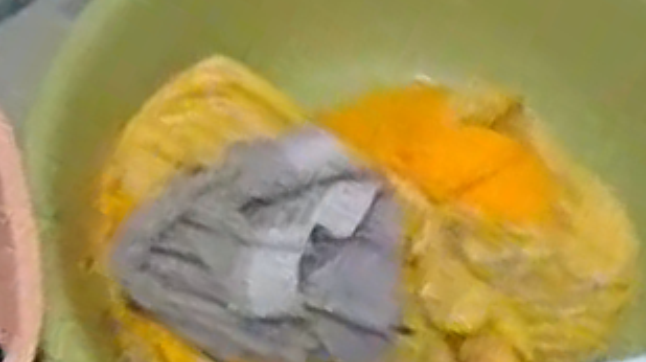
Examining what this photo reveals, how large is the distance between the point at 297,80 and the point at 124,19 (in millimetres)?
109

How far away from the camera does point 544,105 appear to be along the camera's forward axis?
0.84 meters

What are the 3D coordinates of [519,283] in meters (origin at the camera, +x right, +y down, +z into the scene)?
(0.111, 0.058, 0.803)

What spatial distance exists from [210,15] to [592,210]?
0.25 m

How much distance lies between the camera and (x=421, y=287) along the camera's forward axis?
760 mm

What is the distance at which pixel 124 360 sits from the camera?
30.10 inches

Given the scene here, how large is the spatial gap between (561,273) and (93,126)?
281 millimetres

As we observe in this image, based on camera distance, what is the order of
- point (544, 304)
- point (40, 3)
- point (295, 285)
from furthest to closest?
point (40, 3), point (544, 304), point (295, 285)

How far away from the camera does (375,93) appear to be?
856 mm

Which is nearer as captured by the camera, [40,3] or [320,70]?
[320,70]

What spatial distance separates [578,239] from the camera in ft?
2.65

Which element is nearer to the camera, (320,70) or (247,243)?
(247,243)

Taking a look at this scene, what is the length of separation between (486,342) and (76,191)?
0.821 ft

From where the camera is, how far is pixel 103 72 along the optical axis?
32.47 inches

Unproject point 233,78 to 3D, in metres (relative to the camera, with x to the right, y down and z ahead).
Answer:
(-0.052, -0.060, 0.845)

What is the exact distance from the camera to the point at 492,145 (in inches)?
32.20

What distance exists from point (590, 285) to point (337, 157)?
179mm

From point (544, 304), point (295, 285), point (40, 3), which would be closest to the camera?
point (295, 285)

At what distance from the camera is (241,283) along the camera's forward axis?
0.72 meters

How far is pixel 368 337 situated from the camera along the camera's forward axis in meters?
0.75

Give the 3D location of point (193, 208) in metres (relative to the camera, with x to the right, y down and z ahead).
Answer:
(-0.066, 0.014, 0.738)

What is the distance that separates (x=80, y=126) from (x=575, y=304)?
0.994 feet

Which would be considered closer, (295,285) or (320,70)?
(295,285)
